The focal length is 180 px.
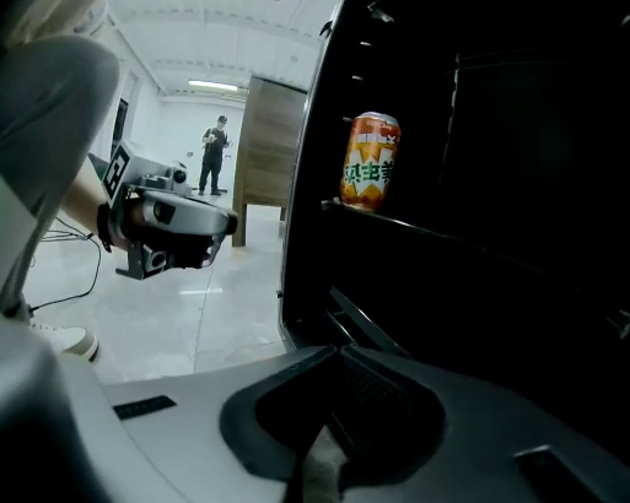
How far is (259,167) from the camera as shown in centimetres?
79.0

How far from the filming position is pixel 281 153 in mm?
806

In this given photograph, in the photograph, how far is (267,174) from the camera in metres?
0.812

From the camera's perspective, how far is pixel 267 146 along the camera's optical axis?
77.1 centimetres

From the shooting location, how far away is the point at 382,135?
187 millimetres

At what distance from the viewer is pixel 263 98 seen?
68.6cm

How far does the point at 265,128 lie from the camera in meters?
0.741

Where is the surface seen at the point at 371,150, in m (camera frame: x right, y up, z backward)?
(0.063, 0.120, -0.195)

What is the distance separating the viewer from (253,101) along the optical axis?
2.219ft

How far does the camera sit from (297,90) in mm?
712
